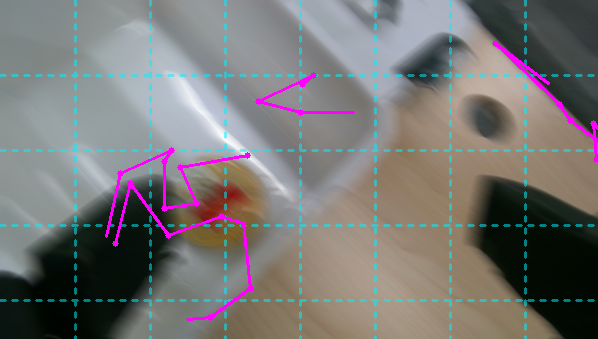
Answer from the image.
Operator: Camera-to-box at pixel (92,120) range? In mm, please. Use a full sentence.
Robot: The distance between the lens and the box at pixel (92,120) is 255 mm.
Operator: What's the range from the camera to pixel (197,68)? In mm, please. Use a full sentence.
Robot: Pixel (197,68) is at a depth of 280 mm.
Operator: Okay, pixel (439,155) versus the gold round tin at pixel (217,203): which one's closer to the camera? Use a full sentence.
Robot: From the camera's viewpoint, the closer of pixel (439,155) and the gold round tin at pixel (217,203) is the gold round tin at pixel (217,203).
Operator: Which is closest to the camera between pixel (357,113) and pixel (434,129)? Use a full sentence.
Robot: In the depth comparison of pixel (357,113) and pixel (434,129), the closer one is pixel (357,113).
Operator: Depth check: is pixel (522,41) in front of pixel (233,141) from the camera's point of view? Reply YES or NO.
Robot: NO.
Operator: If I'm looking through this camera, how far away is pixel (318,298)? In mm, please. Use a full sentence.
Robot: The range from the camera to pixel (318,298) is 255 mm.
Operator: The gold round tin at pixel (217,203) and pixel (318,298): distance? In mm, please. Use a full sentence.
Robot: As the crow flies, the gold round tin at pixel (217,203) to pixel (318,298) is 115 mm.
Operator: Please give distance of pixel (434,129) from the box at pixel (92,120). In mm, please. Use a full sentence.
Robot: Pixel (434,129) and the box at pixel (92,120) are 314 mm apart.
